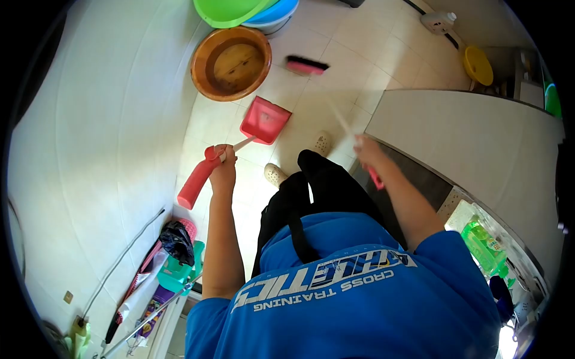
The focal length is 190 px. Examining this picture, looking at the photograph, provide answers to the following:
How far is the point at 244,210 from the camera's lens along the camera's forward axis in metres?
1.245

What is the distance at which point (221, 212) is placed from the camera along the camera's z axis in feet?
1.083

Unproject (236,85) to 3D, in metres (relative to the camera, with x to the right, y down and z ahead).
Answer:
(-0.279, -0.521, 0.828)

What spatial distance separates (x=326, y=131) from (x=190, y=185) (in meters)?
0.886

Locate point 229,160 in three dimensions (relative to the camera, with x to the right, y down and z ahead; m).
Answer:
(-0.125, -0.052, 0.365)

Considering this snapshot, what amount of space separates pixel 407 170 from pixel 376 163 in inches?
13.42

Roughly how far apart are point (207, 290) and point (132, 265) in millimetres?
1020

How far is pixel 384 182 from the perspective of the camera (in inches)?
14.61

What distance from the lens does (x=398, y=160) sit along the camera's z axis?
690mm

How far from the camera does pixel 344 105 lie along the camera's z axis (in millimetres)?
941

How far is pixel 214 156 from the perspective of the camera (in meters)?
0.285

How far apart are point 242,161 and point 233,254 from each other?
919 millimetres

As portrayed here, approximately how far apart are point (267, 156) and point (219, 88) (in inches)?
19.61

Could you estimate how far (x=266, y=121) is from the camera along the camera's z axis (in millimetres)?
1007

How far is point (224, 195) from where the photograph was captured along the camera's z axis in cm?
33.9

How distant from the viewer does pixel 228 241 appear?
32.3 cm

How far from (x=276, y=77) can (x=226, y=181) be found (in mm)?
814

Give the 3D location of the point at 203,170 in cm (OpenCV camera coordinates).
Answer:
(-13.5, -2.3, 26.4)
